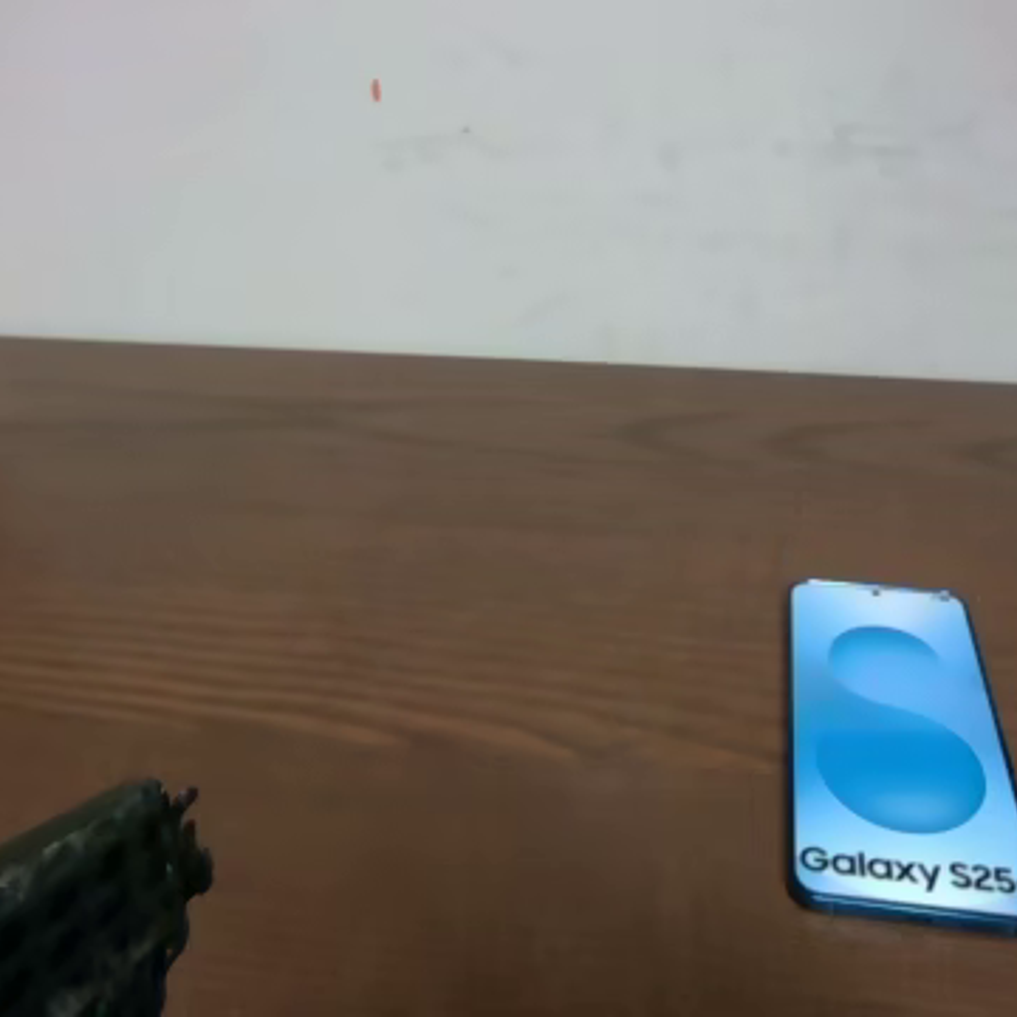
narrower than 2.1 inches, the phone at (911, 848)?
nope
